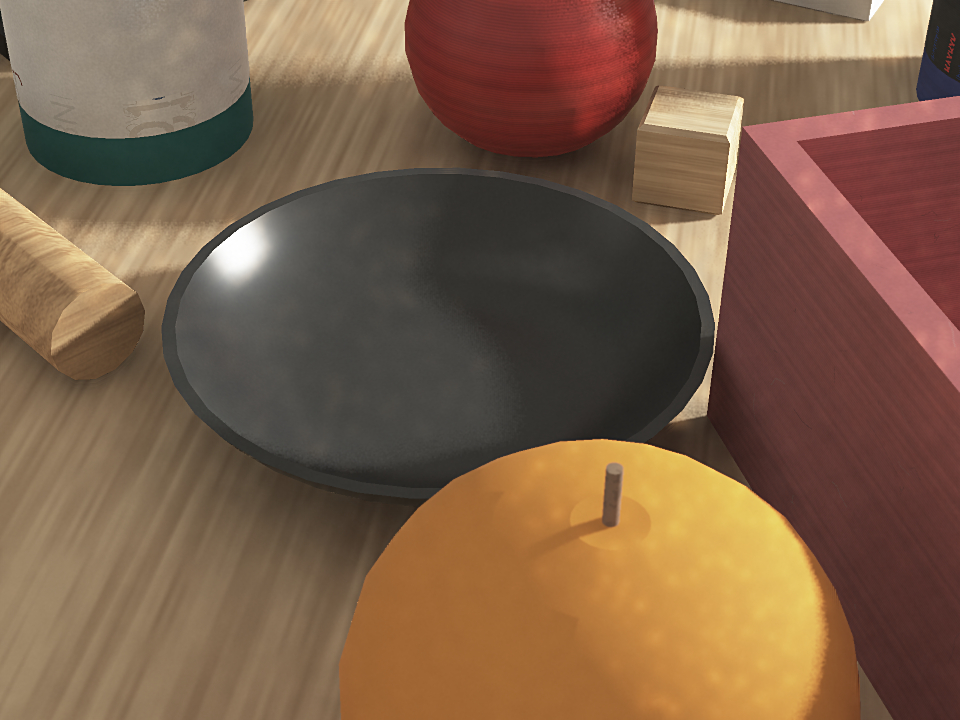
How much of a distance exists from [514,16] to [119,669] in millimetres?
196

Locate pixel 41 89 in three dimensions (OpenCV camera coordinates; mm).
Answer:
(-117, -72, 432)

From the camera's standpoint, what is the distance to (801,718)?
226 mm

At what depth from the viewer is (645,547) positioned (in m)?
0.229

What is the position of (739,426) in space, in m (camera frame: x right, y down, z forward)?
(0.056, 0.014, 0.350)

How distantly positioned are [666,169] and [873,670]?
16.6 cm

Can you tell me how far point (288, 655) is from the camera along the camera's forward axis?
0.311 meters

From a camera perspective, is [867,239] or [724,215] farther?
[724,215]

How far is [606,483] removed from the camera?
0.228m

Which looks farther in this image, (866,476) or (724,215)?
(724,215)

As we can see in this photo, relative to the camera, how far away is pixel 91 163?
440 millimetres

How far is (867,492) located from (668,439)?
73 millimetres

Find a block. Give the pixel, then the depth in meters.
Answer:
(687, 149), 0.423 meters

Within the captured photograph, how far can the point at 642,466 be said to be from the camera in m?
0.245

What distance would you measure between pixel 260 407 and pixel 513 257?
0.080 meters

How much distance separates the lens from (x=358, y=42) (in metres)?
0.511

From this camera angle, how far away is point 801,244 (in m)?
0.305

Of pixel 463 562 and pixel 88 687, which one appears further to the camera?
pixel 88 687
